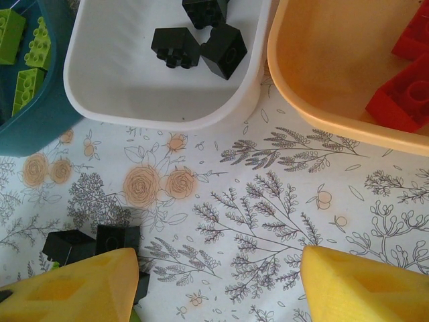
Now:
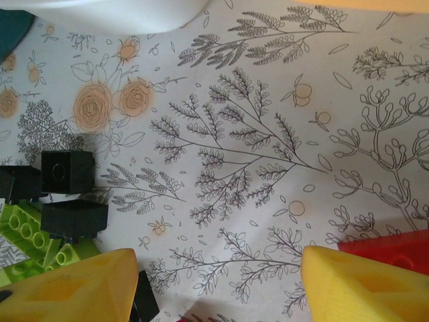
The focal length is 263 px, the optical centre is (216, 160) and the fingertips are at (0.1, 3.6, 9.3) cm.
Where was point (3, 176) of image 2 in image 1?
[57, 241]
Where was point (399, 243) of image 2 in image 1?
out of view
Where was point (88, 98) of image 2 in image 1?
[137, 178]
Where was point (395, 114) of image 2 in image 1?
[398, 225]
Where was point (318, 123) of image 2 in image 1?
[337, 224]
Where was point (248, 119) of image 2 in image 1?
[278, 215]
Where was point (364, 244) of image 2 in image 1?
out of view
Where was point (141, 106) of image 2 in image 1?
[185, 191]
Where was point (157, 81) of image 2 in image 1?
[201, 172]
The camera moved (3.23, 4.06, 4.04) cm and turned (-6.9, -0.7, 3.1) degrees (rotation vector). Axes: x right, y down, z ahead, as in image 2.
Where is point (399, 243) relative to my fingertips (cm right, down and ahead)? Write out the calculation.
Same point in image 1: out of view, so can't triangulate
Estimated depth ≈ 12.0 cm
Right of the camera ≈ 8.5 cm
Down from the camera ≈ 3.8 cm
Offset = (right, down, depth) - fingertips = (8.5, 3.8, 12.0) - (0.1, 3.6, 9.3) = (8.4, 0.2, 2.7) cm
Would the fingertips close on that exact spot? no
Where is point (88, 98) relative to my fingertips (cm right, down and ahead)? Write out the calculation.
Same point in image 1: (137, 178)
Lens distortion: small
With the camera's turn undone = (137, 178) rotated by (6.9, 0.7, -3.1) degrees = (141, 150)
Parallax in x = 141 - 88 = 53 px
Pixels from centre = 141 - 216 = -75 px
Depth = (focal length * move right - pixels from centre * move ahead) / parallax = (263 * 3.23 - (-75) * 4.04) / 53 = (849.49 - (-303)) / 53 = 1152.49 / 53 = 21.7 cm
Right of the camera ≈ -10.7 cm
Down from the camera ≈ -5.2 cm
Offset = (right, down, depth) - fingertips = (-10.7, -5.2, 21.7) - (0.1, 3.6, 9.3) = (-10.8, -8.8, 12.4) cm
Would the fingertips close on that exact spot? no
